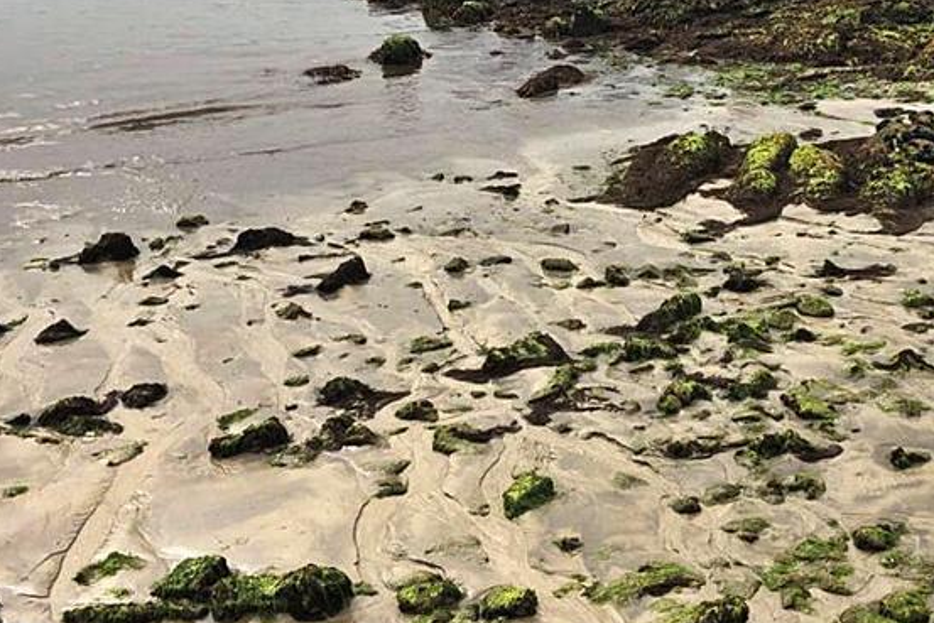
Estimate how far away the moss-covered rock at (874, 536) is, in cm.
700.4
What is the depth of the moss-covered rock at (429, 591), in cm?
657.6
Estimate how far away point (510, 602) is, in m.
6.434
